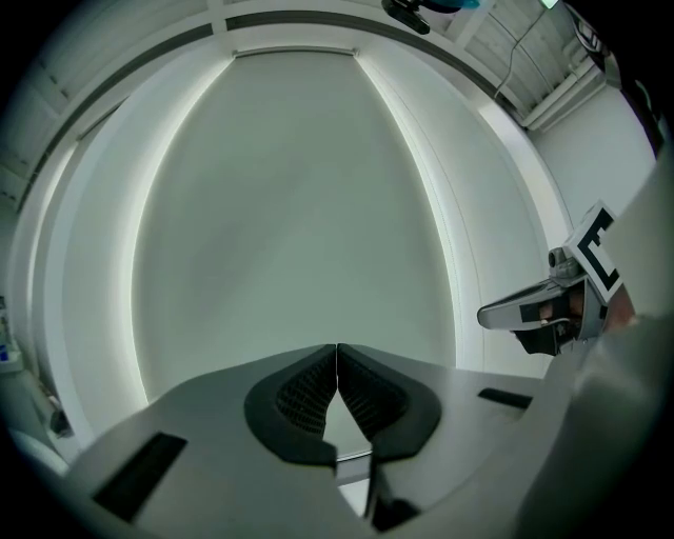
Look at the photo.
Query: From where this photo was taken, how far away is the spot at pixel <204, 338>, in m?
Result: Close to 0.238 m.
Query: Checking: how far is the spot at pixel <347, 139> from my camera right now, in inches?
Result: 14.4 in or so.
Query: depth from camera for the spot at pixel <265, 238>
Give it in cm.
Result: Depth: 28.9 cm.
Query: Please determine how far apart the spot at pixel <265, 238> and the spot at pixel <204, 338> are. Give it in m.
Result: About 0.231 m, straight-line.
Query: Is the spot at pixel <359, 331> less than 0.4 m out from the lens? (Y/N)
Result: Y
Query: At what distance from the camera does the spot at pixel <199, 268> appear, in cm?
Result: Roughly 25.5 cm.
